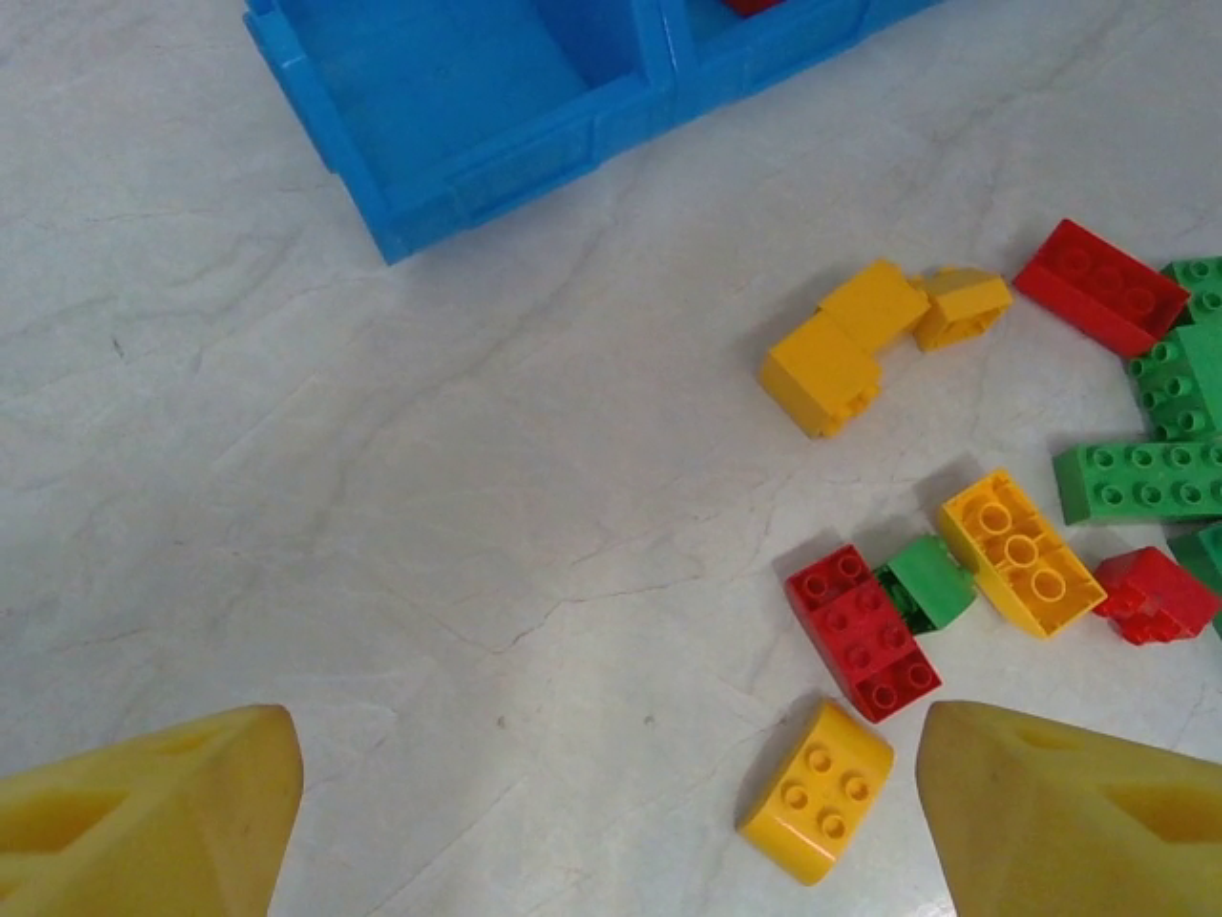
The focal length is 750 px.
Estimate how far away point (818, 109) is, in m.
0.395
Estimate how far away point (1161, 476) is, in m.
0.310
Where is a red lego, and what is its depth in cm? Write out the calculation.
Pixel: (1121, 304)
Edges: (1038, 249), (1167, 332)
Span in the image = √((1167 - 1038)² + (332 - 249)²) = 153 px
Actual span ≈ 6.5 cm
Depth = focal length · actual span / span in the image = 750 · 6.5 / 153 = 31.9 cm
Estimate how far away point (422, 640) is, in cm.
31.7
